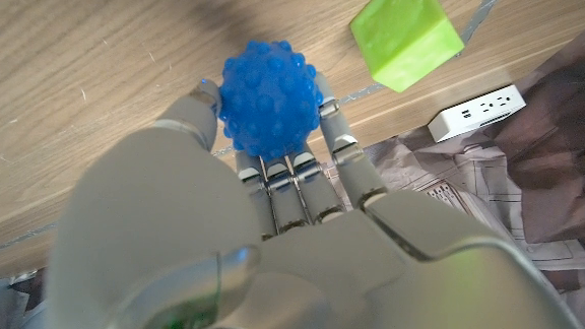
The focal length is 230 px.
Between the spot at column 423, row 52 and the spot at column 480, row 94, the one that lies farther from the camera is the spot at column 480, row 94.
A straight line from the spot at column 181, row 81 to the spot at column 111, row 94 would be 2.2 inches long.
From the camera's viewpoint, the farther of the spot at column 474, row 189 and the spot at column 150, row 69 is the spot at column 474, row 189.
